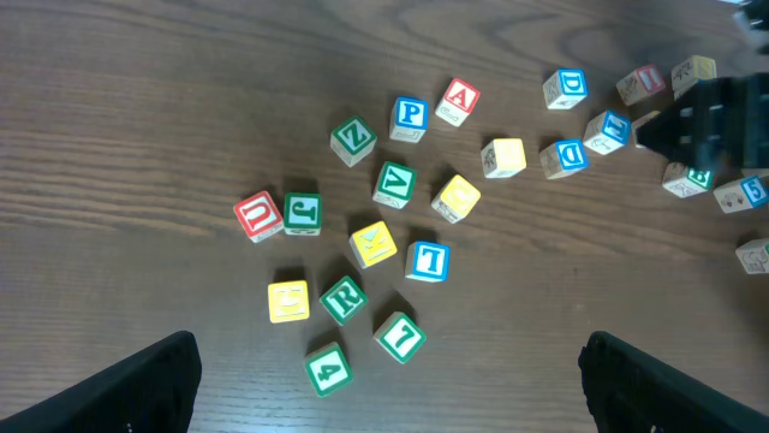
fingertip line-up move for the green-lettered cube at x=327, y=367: left 0.046 m; down 0.166 m
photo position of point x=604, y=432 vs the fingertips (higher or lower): lower
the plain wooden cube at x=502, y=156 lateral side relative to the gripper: right
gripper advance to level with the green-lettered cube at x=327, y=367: 0.150 m
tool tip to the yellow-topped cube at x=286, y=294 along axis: 0.180 m
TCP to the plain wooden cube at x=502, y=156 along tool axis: 0.287 m
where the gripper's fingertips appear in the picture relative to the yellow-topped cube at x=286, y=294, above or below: below
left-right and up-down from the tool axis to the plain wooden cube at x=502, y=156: right 0.110 m; down 0.040 m
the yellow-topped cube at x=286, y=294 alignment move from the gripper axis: left 0.079 m; down 0.119 m
